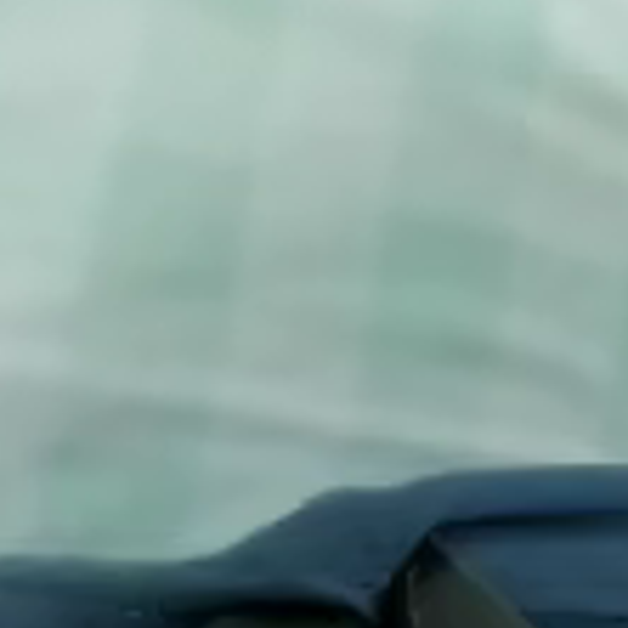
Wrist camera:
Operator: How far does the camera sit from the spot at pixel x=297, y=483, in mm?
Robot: Around 364 mm.
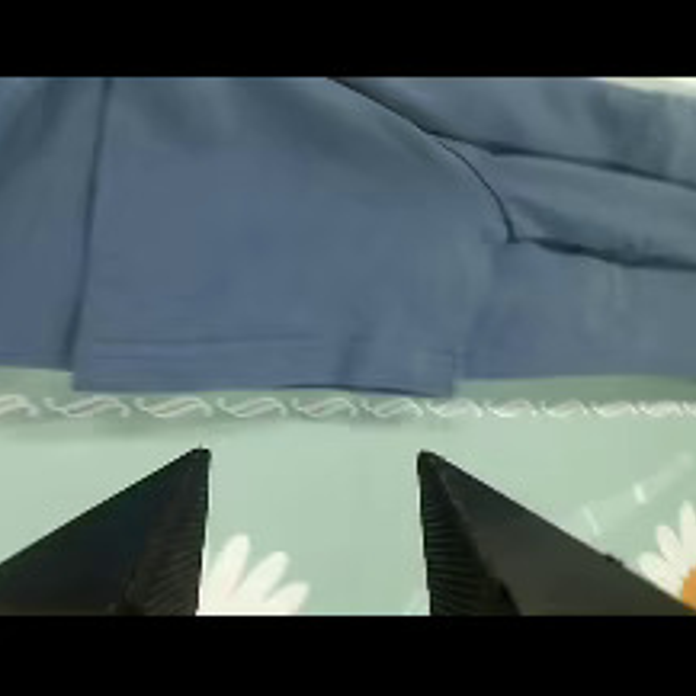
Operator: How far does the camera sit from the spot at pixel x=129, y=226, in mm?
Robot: Around 311 mm.
